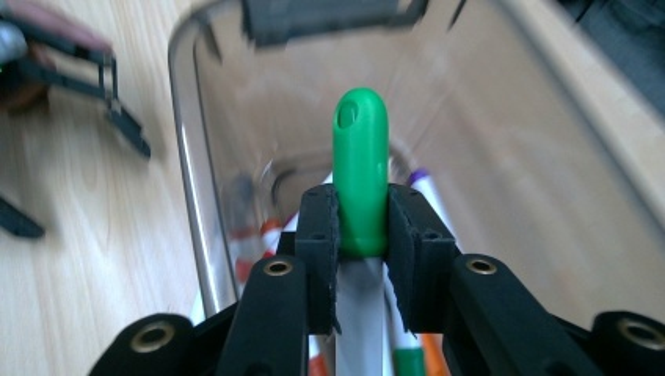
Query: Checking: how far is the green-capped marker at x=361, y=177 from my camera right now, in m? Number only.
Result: 0.10
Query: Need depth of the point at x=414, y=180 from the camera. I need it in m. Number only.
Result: 0.25
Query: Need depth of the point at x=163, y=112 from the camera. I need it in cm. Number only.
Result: 27
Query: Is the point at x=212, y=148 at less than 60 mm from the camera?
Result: No.
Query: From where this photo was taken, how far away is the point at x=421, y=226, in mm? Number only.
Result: 78
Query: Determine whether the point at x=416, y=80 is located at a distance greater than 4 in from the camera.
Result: Yes.
